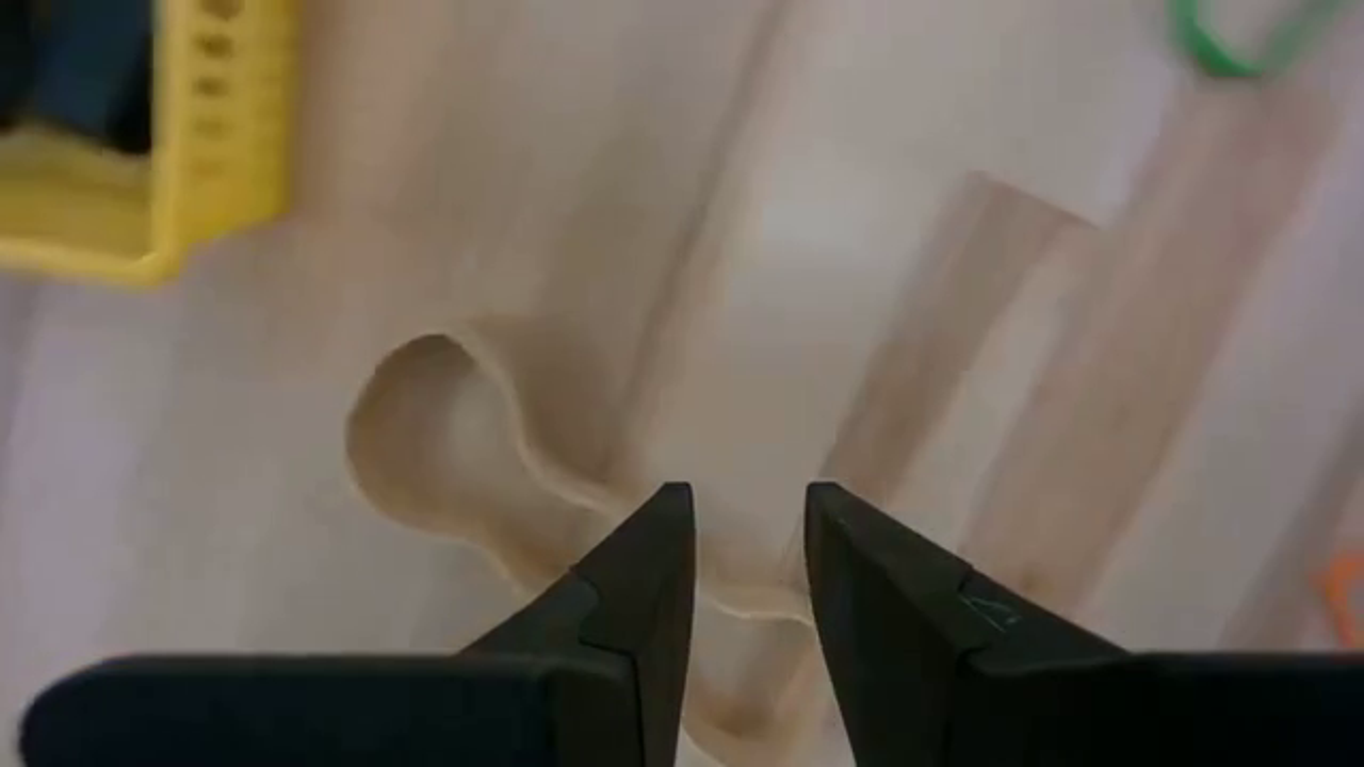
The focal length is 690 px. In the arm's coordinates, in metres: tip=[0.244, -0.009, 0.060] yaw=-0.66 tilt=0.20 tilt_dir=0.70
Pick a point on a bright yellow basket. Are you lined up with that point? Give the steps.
Bright yellow basket: at (107, 214)
Spot straight below the gripper: (716, 422)
Offset right in the image ≈ -0.119 m
Offset up in the image ≈ 0.049 m
Image right, in the arm's axes = (cos(yaw), sin(yaw)) = (cos(-0.66), sin(-0.66)) = (0.790, -0.613)
Image up, in the arm's axes = (-sin(yaw), cos(yaw)) = (0.613, 0.790)
Move = offset right × image right + offset up × image up = -0.119 × (0.790, -0.613) + 0.049 × (0.613, 0.790) = (-0.064, 0.112) m
Target = tip + move = (0.244, -0.009) + (-0.064, 0.112) = (0.180, 0.103) m
Distance to move = √((-0.064)² + 0.112²) = 0.129 m
Lined up (within 0.02 m)? 0.129 ≥ 0.02, so no
